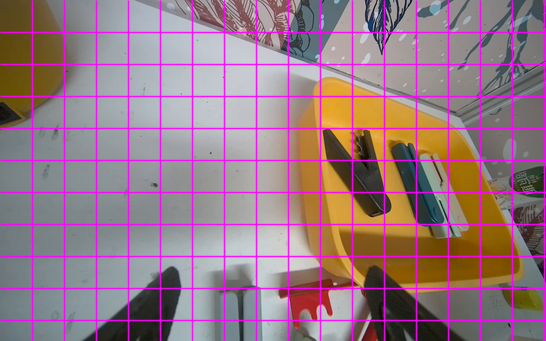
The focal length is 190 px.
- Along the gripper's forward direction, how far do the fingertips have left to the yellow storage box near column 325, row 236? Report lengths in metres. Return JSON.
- {"estimate_m": 0.074}
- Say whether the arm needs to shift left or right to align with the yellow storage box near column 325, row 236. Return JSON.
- {"estimate": "right"}
